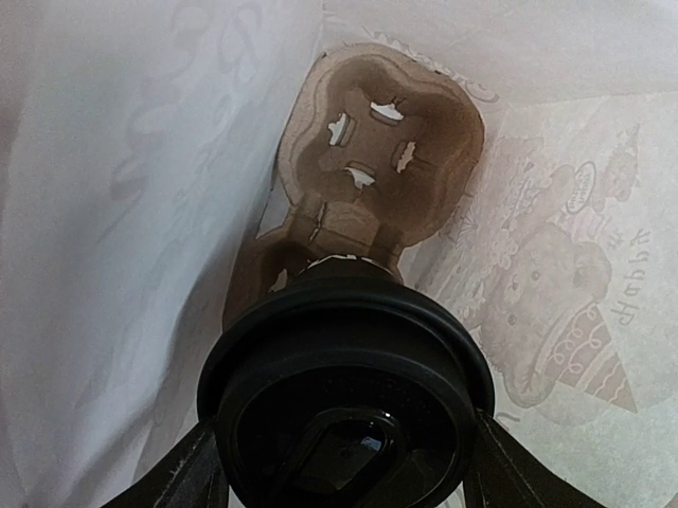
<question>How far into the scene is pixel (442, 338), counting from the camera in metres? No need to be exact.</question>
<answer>Relative to the camera, pixel (442, 338) sits at a depth of 0.09m.</answer>
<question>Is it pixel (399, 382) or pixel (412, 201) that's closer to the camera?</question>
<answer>Looking at pixel (399, 382) and pixel (412, 201), what sits nearer the lens is pixel (399, 382).</answer>
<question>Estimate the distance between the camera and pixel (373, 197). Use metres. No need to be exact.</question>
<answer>As far as I can tell, pixel (373, 197) is 0.19m from the camera.</answer>
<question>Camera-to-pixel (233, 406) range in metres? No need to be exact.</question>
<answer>As far as I can tell, pixel (233, 406) is 0.08m from the camera.</answer>
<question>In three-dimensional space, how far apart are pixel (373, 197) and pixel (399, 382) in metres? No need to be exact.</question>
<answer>The distance separating pixel (373, 197) and pixel (399, 382) is roughly 0.13m.</answer>
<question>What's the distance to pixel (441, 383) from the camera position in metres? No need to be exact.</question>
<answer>Pixel (441, 383) sits 0.08m from the camera.</answer>
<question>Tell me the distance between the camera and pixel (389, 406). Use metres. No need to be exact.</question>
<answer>Pixel (389, 406) is at a depth of 0.08m.</answer>
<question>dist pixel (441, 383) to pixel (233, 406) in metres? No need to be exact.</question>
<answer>In the real scene, pixel (441, 383) and pixel (233, 406) are separated by 0.05m, point to point.</answer>
